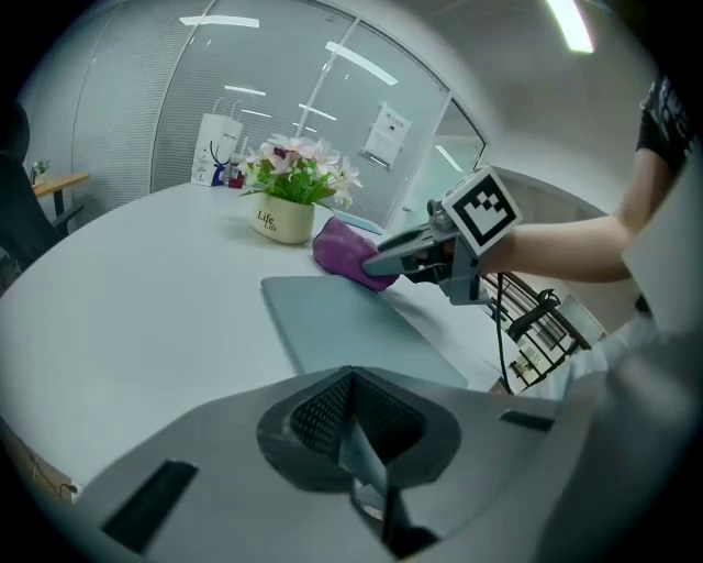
Input: Give me the range from the camera to the cloth seen at (347, 252).
Output: around 0.237 m
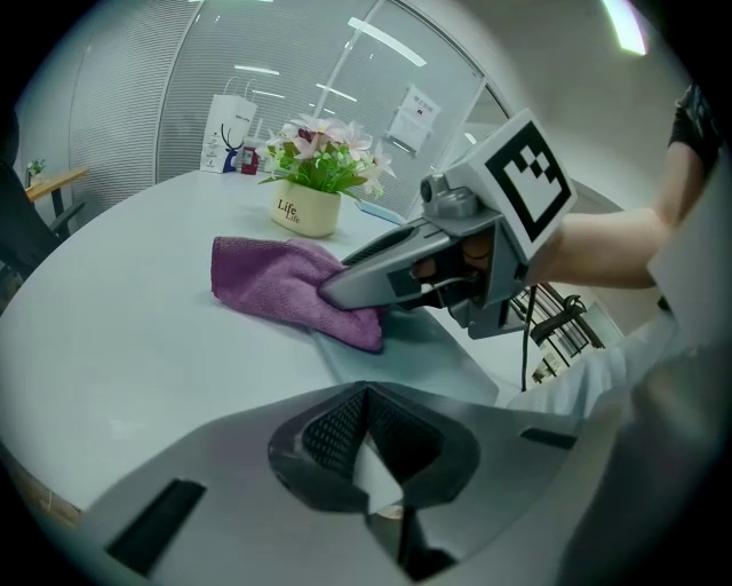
Input: Give me the range from the camera to the notebook seen at (424, 350).
Output: around 0.166 m
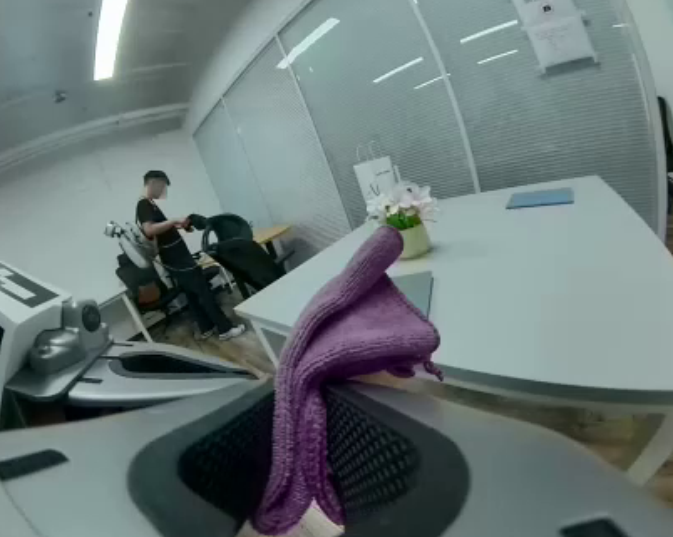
Input: Give me the range from the camera to the grey notebook seen at (417, 290).
Output: around 0.497 m
